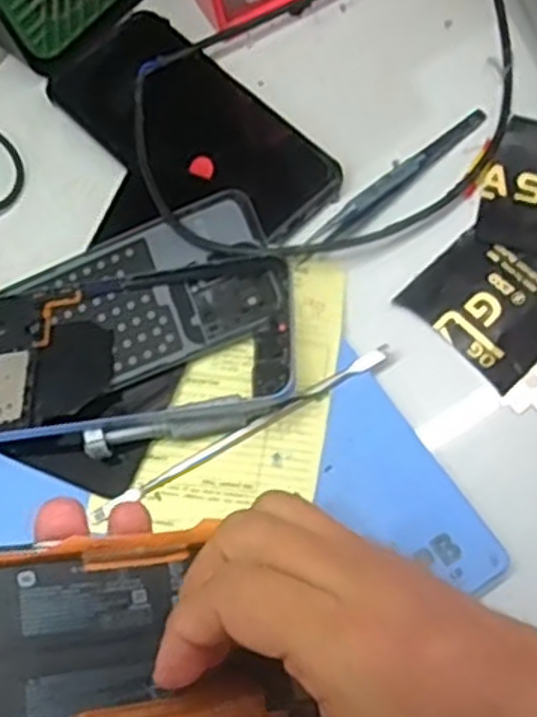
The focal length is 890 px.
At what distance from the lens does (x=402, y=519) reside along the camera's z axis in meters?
0.397

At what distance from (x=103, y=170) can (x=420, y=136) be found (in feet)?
0.560

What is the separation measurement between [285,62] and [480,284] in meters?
0.173

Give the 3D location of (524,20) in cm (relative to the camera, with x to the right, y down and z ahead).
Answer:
(14.1, -18.4, 48.9)

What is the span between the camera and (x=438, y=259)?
455 millimetres

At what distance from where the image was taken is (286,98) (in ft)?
1.647

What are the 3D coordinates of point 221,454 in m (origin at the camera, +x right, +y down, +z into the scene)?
(-0.021, 0.047, 0.422)

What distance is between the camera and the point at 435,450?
16.34 inches

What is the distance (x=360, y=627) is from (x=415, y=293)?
230 millimetres

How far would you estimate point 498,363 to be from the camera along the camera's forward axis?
1.407 ft

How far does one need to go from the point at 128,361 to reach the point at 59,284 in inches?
2.27

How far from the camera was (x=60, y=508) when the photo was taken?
325mm

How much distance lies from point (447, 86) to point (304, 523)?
0.293 m

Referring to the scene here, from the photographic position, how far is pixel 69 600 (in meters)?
0.308

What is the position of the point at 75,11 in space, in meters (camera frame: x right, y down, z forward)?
(-0.102, -0.186, 0.504)

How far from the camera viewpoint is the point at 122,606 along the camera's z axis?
31.2 cm

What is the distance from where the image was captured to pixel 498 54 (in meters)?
0.489
